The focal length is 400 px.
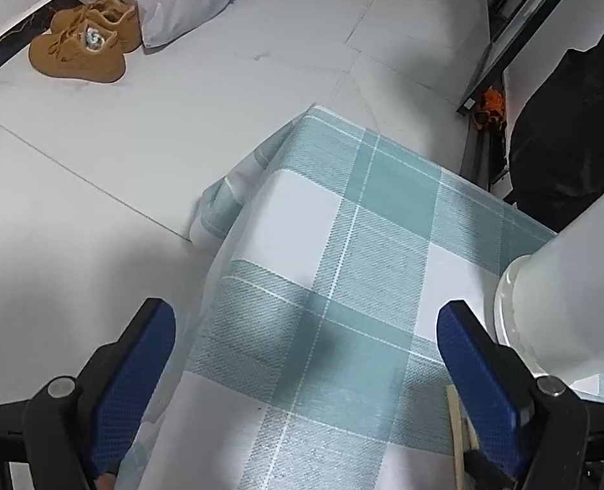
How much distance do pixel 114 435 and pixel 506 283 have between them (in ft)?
0.877

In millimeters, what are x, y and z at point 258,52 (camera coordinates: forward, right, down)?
(926, -113, -490)

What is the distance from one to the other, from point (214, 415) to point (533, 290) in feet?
0.680

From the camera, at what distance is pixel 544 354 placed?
219 mm

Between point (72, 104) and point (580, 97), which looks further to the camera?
point (72, 104)

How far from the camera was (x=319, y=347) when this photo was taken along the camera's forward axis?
218 millimetres

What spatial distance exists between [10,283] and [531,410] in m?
0.706

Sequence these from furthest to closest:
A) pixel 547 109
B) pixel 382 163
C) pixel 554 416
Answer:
1. pixel 547 109
2. pixel 382 163
3. pixel 554 416

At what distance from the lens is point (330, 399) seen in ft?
0.678

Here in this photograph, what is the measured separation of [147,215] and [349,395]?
0.558m

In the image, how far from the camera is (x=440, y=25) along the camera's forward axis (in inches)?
52.70

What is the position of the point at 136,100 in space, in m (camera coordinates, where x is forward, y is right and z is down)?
(0.753, -0.356, -0.302)

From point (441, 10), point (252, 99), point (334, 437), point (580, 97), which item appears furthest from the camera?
point (441, 10)

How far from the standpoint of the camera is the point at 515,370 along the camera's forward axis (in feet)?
0.265

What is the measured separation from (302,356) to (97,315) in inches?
19.07

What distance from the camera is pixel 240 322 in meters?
0.209

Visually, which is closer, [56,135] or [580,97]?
[580,97]

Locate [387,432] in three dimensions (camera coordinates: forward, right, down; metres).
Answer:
(0.207, 0.049, 0.109)

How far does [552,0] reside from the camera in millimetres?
660

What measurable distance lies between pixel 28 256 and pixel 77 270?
9.8cm

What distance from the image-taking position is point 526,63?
3.352 ft

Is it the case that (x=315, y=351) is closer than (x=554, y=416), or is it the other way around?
(x=554, y=416)

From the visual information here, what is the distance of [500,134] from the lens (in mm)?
985
